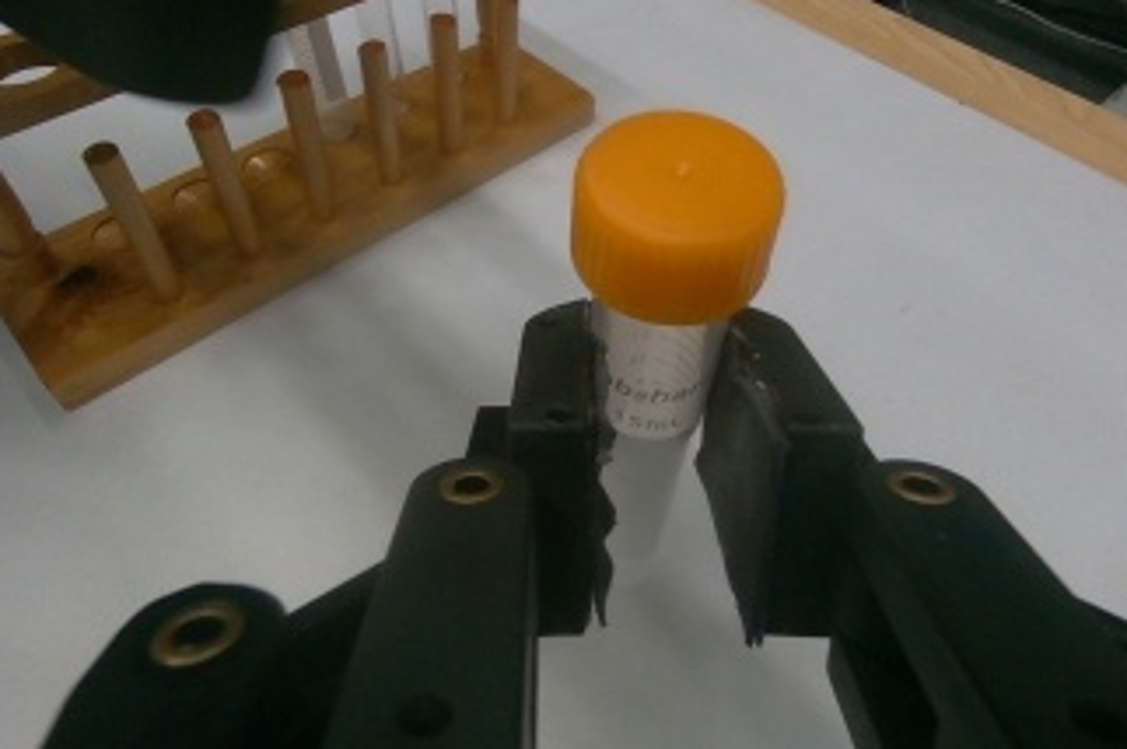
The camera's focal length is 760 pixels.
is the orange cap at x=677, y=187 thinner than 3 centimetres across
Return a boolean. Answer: True
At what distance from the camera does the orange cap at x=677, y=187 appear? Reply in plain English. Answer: The orange cap at x=677, y=187 sits 6 centimetres from the camera.
